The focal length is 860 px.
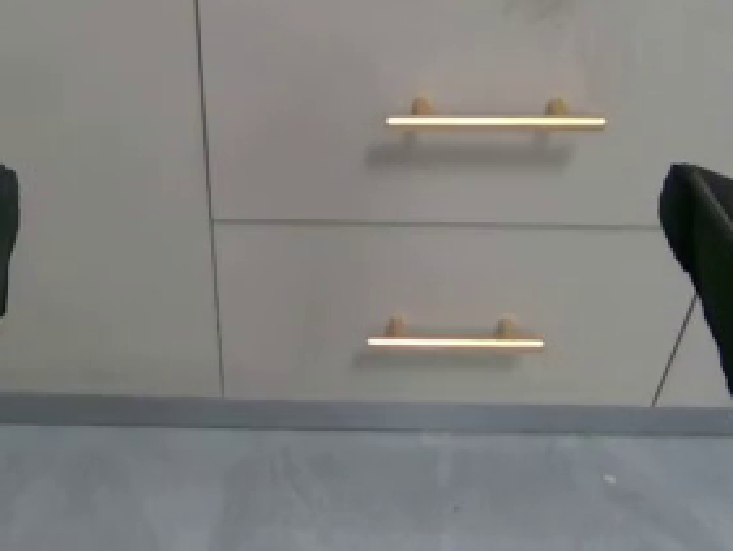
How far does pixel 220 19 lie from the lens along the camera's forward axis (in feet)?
1.73

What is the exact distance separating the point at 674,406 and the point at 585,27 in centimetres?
39.3

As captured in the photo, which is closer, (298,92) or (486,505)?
(298,92)

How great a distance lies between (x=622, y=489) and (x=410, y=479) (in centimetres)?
19.7

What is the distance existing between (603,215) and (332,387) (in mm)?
276

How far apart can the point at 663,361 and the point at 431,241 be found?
9.62 inches

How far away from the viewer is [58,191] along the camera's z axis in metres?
0.61

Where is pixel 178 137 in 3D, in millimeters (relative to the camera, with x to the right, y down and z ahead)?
(-133, -97, 587)

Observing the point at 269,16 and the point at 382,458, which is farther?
the point at 382,458

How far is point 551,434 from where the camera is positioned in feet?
2.89

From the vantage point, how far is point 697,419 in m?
0.88

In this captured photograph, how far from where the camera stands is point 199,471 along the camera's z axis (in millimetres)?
829

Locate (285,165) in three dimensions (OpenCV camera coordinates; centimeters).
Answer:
(-5.9, -7.8, 60.4)

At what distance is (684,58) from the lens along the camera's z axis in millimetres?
564

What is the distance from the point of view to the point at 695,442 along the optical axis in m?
0.89

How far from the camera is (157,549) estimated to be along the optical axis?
77.8 cm

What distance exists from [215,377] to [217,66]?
0.31 m

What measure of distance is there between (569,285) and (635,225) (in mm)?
71

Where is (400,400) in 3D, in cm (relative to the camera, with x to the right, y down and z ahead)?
(2.7, 11.1, 78.2)

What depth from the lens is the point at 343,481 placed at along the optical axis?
2.723 ft
